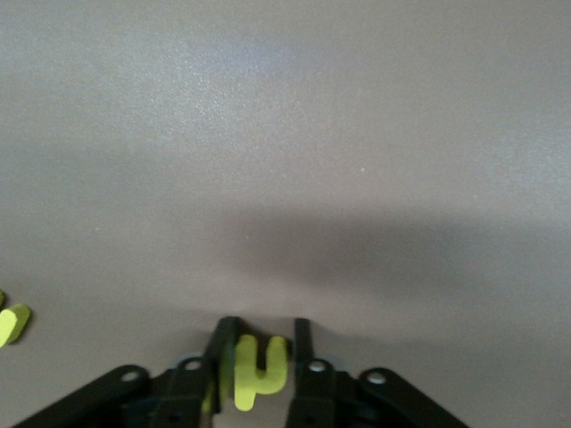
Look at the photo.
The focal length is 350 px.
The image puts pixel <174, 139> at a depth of 14.9 centimetres.
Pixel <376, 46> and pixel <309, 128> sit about 4.3 centimetres from each other.
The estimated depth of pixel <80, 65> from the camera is 14.7 centimetres.
